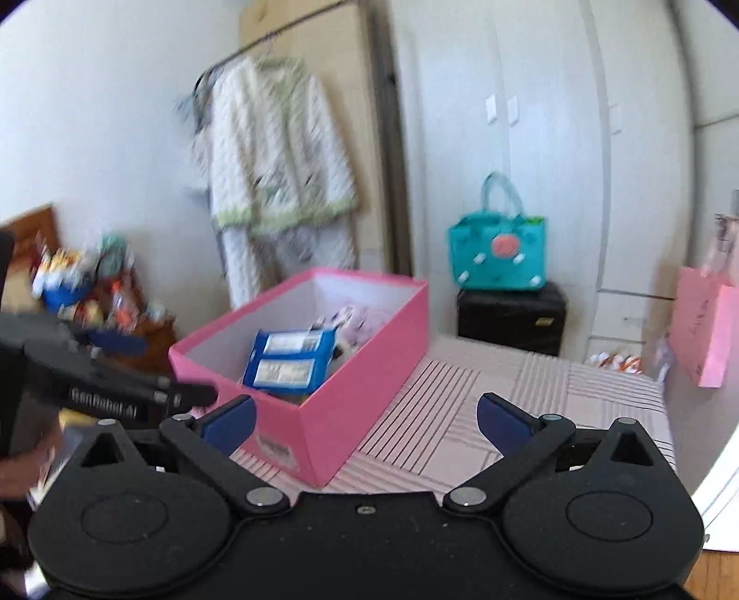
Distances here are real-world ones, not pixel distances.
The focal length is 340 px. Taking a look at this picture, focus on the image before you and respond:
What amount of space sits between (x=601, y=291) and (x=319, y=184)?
110.6 cm

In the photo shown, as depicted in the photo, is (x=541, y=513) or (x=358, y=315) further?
(x=358, y=315)

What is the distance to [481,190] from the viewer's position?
3.482 ft

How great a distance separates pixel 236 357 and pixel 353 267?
111.1cm

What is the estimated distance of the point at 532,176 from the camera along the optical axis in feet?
3.16

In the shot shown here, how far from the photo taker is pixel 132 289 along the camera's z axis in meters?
1.09

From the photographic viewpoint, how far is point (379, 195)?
134.1 centimetres

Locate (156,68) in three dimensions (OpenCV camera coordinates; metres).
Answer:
(-0.957, -1.160, 1.038)

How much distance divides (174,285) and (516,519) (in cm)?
171.0

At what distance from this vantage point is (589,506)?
0.144 ft

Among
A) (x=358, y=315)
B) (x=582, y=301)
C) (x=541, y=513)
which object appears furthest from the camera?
(x=582, y=301)

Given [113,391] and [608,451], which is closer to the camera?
[608,451]

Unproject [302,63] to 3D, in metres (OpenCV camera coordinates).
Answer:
(-0.237, -0.967, 1.013)

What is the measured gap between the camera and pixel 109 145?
3.319ft

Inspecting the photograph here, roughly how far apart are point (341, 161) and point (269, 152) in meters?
0.30

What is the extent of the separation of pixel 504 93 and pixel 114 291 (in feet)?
4.88

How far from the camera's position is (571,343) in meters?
1.14

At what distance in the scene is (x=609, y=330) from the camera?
104.5 cm

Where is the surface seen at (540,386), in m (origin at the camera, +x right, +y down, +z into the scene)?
(0.231, 0.088, 0.410)

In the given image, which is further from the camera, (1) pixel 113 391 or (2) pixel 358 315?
(2) pixel 358 315

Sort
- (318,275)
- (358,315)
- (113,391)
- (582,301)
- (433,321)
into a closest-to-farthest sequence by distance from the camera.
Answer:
1. (113,391)
2. (358,315)
3. (318,275)
4. (582,301)
5. (433,321)

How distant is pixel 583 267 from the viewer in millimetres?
1009

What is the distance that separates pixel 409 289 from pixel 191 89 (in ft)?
5.18
